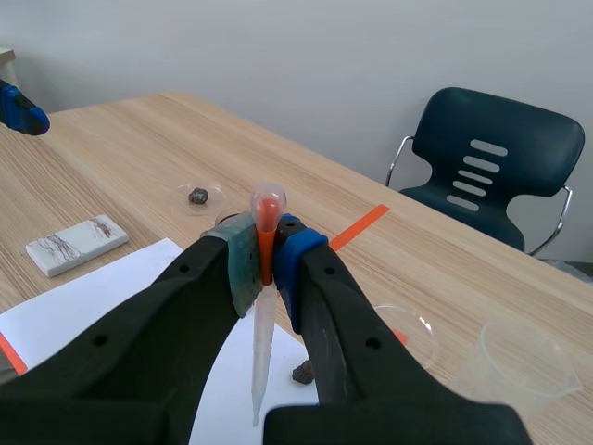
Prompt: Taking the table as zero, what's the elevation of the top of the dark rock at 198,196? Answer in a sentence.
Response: The top of the dark rock at 198,196 is 1.8 cm above the table.

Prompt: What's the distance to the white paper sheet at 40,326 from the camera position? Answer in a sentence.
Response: The camera sees the white paper sheet at 40,326 at a depth of 36.8 cm.

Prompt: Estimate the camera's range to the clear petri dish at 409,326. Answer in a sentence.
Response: The range from the camera to the clear petri dish at 409,326 is 42.8 cm.

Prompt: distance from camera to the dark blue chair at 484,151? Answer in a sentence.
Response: From where the picture was taken, the dark blue chair at 484,151 is about 107.6 cm away.

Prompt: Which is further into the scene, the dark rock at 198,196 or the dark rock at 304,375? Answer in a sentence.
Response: In terms of distance to the camera, between the dark rock at 198,196 and the dark rock at 304,375 the larger belongs to the dark rock at 198,196.

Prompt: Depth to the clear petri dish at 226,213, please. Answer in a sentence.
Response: Along the camera's viewing axis, the clear petri dish at 226,213 is 56.6 cm out.

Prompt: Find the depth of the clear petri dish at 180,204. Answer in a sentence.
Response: The camera depth at the clear petri dish at 180,204 is 56.8 cm.

